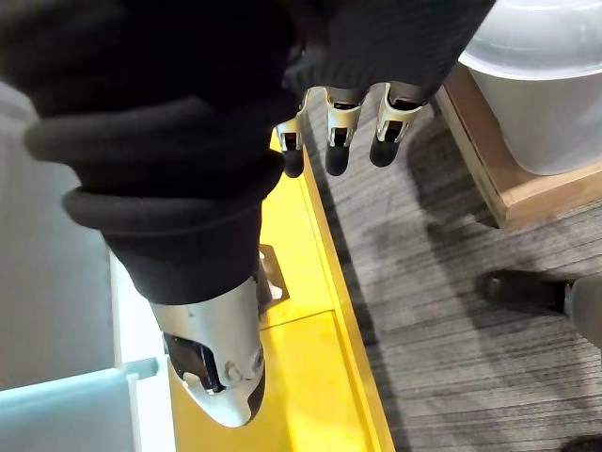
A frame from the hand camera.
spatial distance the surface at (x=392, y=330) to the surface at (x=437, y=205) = 270 millimeters.
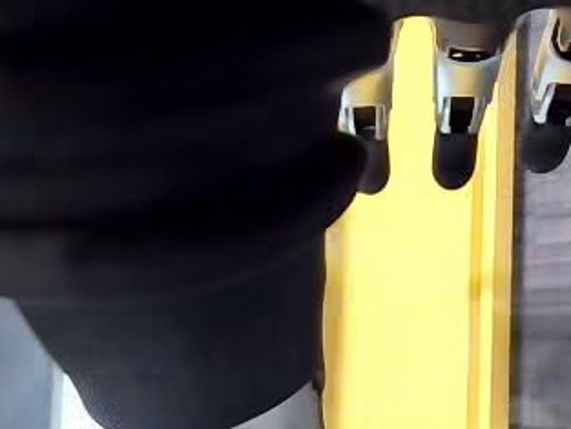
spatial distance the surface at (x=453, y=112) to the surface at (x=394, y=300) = 339 millimeters.
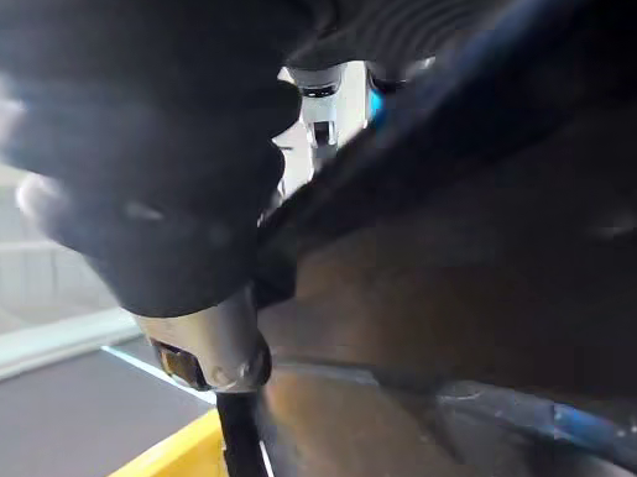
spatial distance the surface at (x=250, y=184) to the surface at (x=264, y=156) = 5 millimeters.
